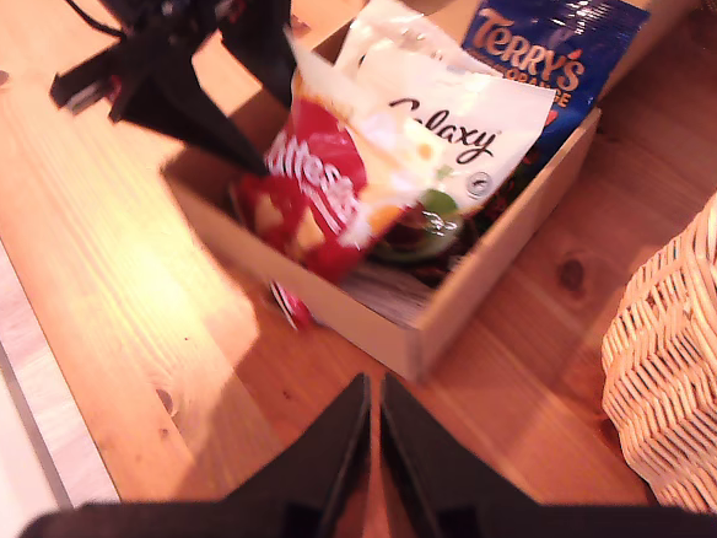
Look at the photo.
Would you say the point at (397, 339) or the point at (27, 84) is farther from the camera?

point at (27, 84)

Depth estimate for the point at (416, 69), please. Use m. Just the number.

0.347

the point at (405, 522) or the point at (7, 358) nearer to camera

point at (405, 522)

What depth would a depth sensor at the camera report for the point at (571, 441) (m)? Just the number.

0.299

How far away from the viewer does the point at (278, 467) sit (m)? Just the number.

0.088

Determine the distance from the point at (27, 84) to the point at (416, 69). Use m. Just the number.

0.384

